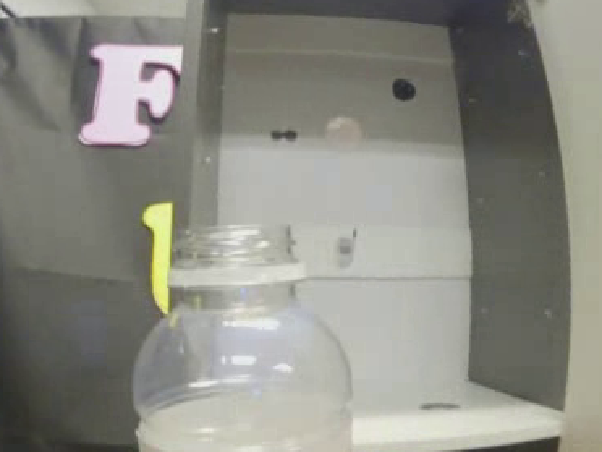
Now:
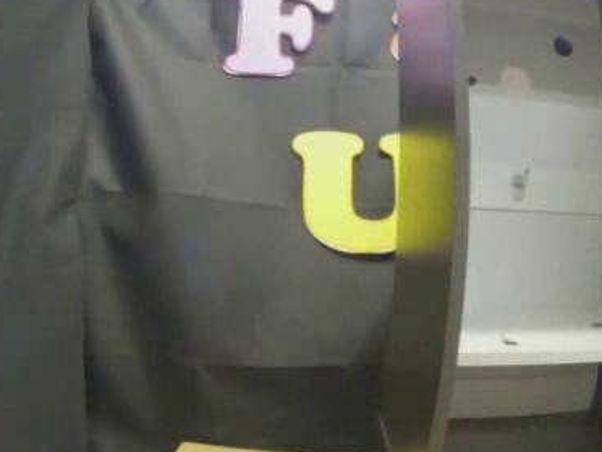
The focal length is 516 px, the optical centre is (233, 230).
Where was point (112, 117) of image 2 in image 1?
out of view
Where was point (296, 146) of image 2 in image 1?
[147, 218]
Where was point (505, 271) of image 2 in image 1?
[335, 346]
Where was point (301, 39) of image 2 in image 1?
[159, 106]
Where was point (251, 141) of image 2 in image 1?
[101, 214]
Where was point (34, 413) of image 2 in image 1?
out of view
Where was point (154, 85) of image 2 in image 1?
[7, 152]
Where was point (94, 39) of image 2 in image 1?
out of view
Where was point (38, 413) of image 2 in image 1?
out of view
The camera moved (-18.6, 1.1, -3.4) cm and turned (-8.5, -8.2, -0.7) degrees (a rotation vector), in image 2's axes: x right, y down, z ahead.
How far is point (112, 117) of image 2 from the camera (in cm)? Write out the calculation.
Match in image 1: out of view, so can't triangulate
Depth by eye: about 119.4 cm
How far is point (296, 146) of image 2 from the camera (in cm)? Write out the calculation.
Match in image 1: (147, 218)
Lens distortion: too large to triangulate
Depth by eye: about 118.9 cm
